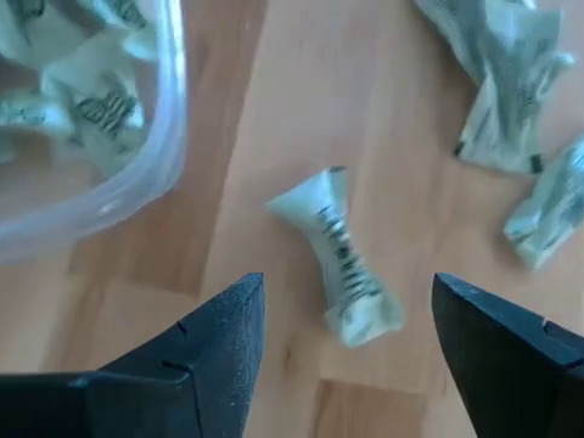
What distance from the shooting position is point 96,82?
131 mm

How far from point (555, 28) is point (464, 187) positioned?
6.3 centimetres

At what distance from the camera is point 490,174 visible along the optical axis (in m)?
0.14

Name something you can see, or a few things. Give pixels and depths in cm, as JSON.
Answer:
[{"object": "single twisted sachet", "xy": [340, 268], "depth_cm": 12.6}]

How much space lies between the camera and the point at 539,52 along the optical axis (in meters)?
0.13

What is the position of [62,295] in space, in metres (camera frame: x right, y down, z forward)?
(-0.074, 0.025, 0.131)

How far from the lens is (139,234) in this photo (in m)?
0.13

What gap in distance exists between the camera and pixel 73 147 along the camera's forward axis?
0.13 metres

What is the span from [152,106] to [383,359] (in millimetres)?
117

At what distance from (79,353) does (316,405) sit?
0.257 ft

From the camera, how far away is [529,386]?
2.49 inches

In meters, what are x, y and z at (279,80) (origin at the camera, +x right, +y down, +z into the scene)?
(-0.004, -0.050, 0.143)

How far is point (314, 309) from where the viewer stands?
0.13 meters

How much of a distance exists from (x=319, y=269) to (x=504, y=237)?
68 millimetres

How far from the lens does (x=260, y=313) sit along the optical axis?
9.9cm
